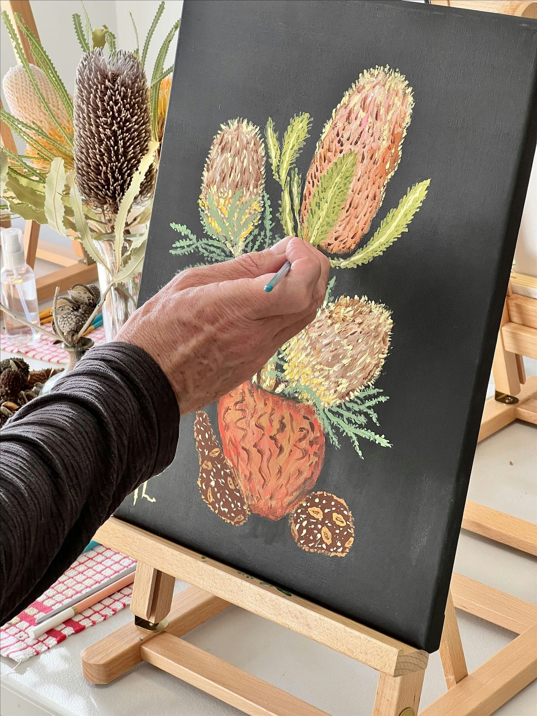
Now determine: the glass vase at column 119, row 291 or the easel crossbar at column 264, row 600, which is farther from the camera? the glass vase
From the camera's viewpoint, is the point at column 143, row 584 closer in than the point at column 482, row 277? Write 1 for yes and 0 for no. 0
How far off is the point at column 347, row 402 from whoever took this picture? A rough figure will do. 105 centimetres
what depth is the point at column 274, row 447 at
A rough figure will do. 109 centimetres
